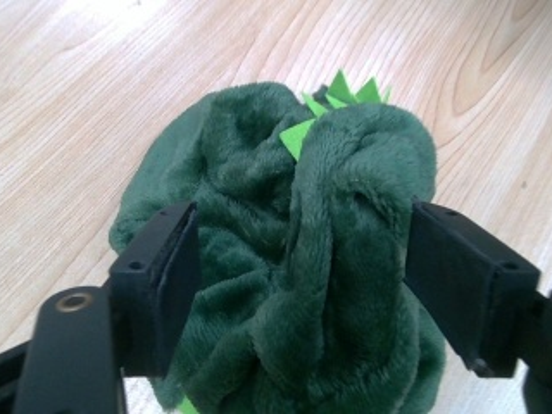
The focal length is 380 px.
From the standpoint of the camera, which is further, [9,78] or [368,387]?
[9,78]

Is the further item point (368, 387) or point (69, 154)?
point (69, 154)

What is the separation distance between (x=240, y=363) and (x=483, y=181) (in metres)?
0.18

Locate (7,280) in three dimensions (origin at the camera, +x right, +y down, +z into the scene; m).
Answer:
(-0.138, 0.038, 0.187)

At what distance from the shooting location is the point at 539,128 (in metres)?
0.22

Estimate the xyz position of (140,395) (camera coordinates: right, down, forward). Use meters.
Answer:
(-0.064, 0.089, 0.174)

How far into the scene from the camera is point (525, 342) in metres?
0.07

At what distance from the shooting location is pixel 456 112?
0.23m

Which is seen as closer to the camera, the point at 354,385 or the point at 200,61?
the point at 354,385

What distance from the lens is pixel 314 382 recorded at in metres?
0.11

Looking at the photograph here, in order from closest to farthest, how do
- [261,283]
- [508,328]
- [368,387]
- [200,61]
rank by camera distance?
[508,328]
[368,387]
[261,283]
[200,61]

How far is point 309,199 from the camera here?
9.7cm

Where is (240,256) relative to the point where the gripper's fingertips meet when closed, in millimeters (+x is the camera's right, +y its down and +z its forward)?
(-19, 10, 23)

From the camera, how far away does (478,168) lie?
8.46 inches

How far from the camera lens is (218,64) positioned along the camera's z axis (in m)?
0.23

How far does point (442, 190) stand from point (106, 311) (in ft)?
0.63

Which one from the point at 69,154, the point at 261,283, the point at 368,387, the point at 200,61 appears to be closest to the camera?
the point at 368,387

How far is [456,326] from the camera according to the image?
0.08m

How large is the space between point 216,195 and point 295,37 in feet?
0.47

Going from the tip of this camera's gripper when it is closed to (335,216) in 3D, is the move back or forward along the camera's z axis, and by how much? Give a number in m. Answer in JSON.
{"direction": "back", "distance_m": 0.024}

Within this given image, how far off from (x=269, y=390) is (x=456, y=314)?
0.06 m

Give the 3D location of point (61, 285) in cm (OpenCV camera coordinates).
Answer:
(-11.0, 4.0, 18.7)

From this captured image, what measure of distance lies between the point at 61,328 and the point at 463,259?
75 millimetres

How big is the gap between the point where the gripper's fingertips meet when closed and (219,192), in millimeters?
46

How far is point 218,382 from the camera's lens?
0.360ft

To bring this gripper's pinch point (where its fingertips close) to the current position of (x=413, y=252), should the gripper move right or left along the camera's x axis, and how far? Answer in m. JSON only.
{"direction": "right", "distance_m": 0.028}
